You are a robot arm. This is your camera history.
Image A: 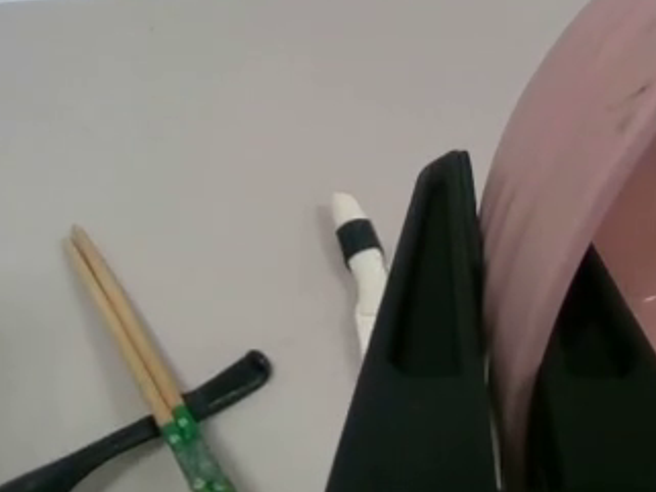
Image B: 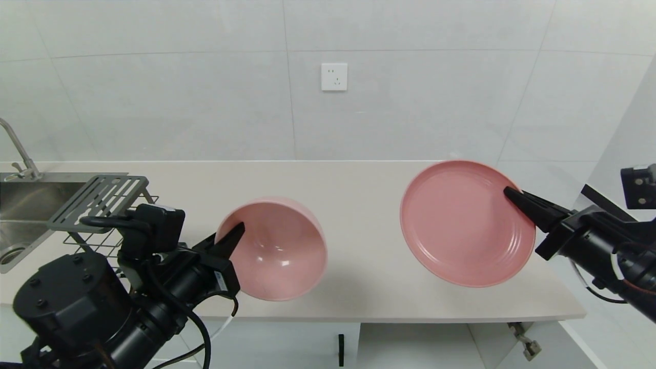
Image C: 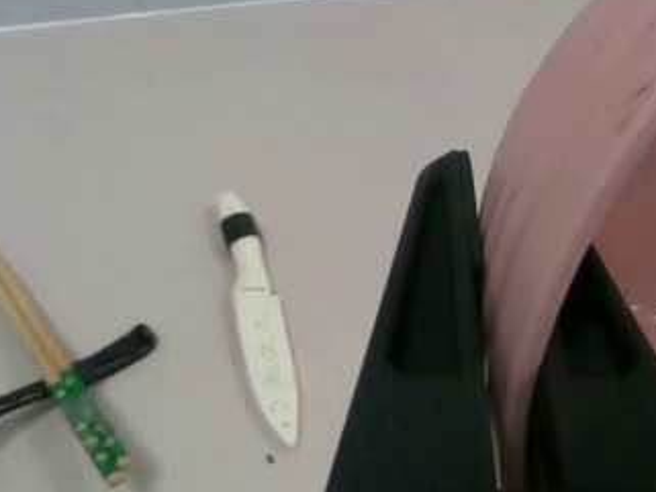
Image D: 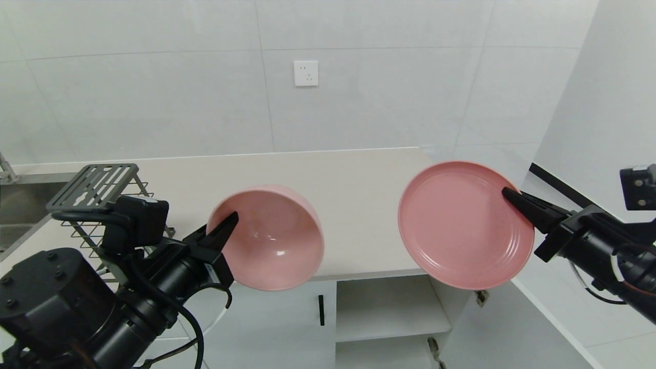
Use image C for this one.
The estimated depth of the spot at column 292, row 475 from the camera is 347 mm.
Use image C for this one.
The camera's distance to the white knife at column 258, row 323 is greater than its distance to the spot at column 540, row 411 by 339 mm.
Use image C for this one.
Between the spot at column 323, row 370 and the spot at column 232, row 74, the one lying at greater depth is the spot at column 232, row 74.
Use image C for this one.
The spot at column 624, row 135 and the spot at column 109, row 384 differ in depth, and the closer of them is the spot at column 624, row 135.
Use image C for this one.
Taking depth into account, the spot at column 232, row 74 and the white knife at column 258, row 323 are 350 mm apart.
